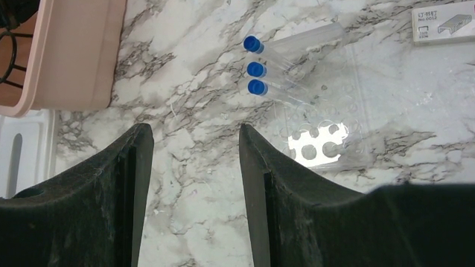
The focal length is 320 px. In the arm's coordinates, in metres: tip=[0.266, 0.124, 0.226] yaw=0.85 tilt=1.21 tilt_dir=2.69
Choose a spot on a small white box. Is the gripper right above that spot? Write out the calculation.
Small white box: at (457, 21)
Going straight down, the gripper lands at: (326, 153)
Offset right in the picture ≈ 0.120 m
Offset up in the picture ≈ 0.099 m
Picture right, in the arm's axes = (cos(yaw), sin(yaw)) = (cos(0.85), sin(0.85)) = (0.660, 0.751)
Picture up, in the arm's axes = (-sin(yaw), cos(yaw)) = (-0.751, 0.660)
Move = offset right · picture right + offset up · picture up = 0.120 · (0.660, 0.751) + 0.099 · (-0.751, 0.660) = (0.005, 0.155) m
Target = tip + move = (0.266, 0.124) + (0.005, 0.155) = (0.271, 0.279) m
Length of the move = √(0.005² + 0.155²) = 0.155 m
Lined up (within 0.02 m)? 0.155 ≥ 0.02, so no
